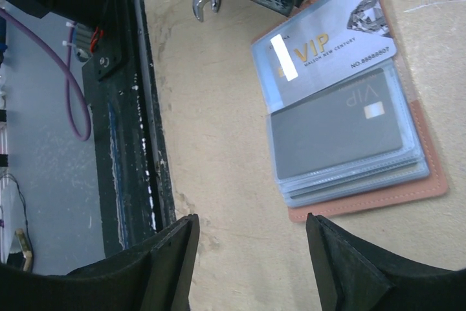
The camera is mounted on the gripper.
[request] If a waterline drawn on the image rose steadily from its bottom edge, which of the VIP credit card at (336, 129) or the white VIP card at (332, 41) would it reach last?
[reply] The white VIP card.
[request] Suppose the image is mirrored top-to-bottom; is the VIP credit card at (336, 129) then positioned higher in it than the white VIP card at (332, 41)?
[reply] Yes.
[request] If every pixel's x were replaced by width minus x, which side would the VIP credit card at (336, 129) land on, left or right?
[reply] Left.
